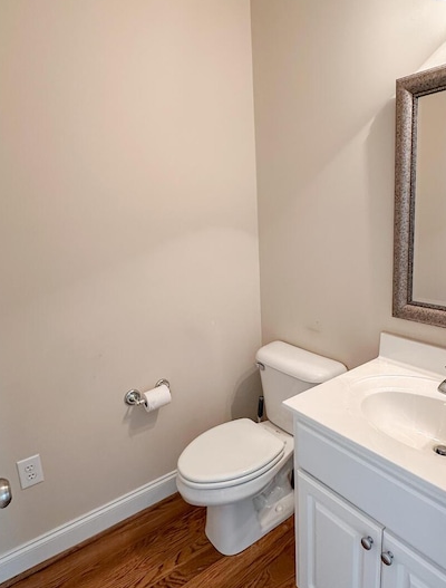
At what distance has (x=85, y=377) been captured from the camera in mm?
1655

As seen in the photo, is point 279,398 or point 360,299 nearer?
point 360,299

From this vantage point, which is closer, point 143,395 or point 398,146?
point 398,146

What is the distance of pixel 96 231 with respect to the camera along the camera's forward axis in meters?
1.59

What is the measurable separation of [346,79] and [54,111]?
1084 millimetres

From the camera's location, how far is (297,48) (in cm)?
161

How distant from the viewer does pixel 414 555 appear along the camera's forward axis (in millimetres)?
920

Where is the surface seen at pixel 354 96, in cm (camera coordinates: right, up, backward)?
(50, 75, -143)

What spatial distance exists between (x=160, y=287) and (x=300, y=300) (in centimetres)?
66

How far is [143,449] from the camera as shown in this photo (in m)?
1.87

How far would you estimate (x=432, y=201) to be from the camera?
49.1 inches

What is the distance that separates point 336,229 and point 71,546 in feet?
5.72

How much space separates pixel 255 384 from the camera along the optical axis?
2185 mm

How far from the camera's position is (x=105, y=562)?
65.5 inches

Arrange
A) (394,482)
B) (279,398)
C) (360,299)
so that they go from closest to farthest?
(394,482), (360,299), (279,398)

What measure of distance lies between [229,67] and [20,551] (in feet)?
7.31

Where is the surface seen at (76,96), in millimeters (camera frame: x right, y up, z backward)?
(-531, 727, -1469)

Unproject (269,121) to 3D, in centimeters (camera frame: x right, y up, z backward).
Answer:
(23, 82, -183)

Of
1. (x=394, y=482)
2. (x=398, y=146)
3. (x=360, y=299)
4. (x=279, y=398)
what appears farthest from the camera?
(x=279, y=398)

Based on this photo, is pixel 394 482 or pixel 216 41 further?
pixel 216 41

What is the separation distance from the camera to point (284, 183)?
1.81 meters

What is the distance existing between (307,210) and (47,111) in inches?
42.4

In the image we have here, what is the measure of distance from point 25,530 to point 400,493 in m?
1.47
